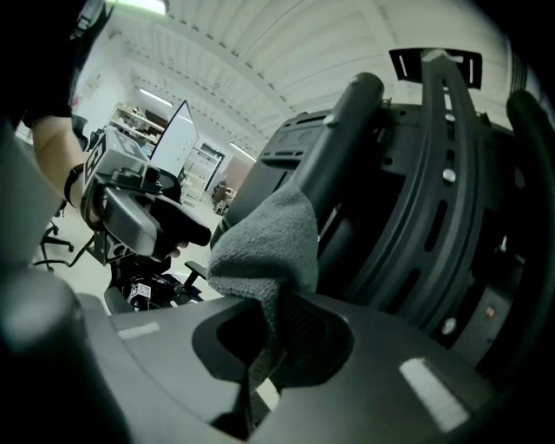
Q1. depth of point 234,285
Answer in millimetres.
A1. 88 mm

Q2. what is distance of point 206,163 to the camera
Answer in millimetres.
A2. 3853 mm

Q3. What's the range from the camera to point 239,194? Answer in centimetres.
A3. 54.3 cm

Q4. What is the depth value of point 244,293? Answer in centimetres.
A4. 8.5 cm

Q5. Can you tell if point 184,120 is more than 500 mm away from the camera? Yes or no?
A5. Yes

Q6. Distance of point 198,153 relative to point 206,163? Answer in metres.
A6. 0.446 m

